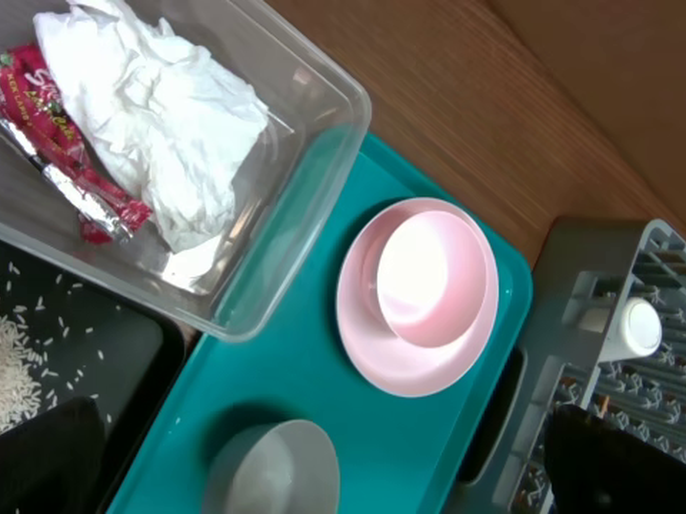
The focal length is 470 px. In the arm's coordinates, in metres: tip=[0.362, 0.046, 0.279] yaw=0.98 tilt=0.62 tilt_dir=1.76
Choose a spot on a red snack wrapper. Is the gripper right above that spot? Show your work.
Red snack wrapper: at (12, 80)
Going straight down, the gripper lands at: (167, 298)
Offset right in the image: about -0.084 m
Offset up in the image: about 0.131 m
Image right, in the arm's axes = (cos(yaw), sin(yaw)) = (cos(0.98), sin(0.98)) = (0.557, 0.830)
Image up, in the arm's axes = (-sin(yaw), cos(yaw)) = (-0.830, 0.557)
Move = offset right * image right + offset up * image up = -0.084 * (0.557, 0.830) + 0.131 * (-0.830, 0.557) = (-0.156, 0.003) m
Goal = tip + move = (0.362, 0.046) + (-0.156, 0.003) = (0.206, 0.049) m
Length of the move = sqrt((-0.156)^2 + 0.003^2) = 0.156 m
Lined up (within 0.02 m)? 0.156 >= 0.02, so no
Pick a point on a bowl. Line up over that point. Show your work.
Bowl: at (275, 473)
Going straight down, the gripper lands at: (167, 298)
Offset right in the image: about 0.093 m
Offset up in the image: about -0.159 m
Image right, in the arm's axes = (cos(yaw), sin(yaw)) = (cos(0.98), sin(0.98)) = (0.557, 0.830)
Image up, in the arm's axes = (-sin(yaw), cos(yaw)) = (-0.830, 0.557)
Move = offset right * image right + offset up * image up = 0.093 * (0.557, 0.830) + (-0.159) * (-0.830, 0.557) = (0.184, -0.011) m
Goal = tip + move = (0.362, 0.046) + (0.184, -0.011) = (0.546, 0.035) m
Length of the move = sqrt(0.184^2 + (-0.011)^2) = 0.184 m
Lined up to begin with (within 0.02 m)? 0.184 >= 0.02, so no
